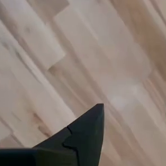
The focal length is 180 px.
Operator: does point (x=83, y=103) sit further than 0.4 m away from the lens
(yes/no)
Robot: No
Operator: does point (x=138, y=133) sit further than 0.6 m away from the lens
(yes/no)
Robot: No
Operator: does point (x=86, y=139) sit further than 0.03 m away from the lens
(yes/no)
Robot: Yes
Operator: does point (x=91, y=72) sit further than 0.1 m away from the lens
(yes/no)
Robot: Yes
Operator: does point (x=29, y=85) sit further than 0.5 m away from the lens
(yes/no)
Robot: No
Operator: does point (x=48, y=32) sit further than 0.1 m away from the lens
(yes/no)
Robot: Yes
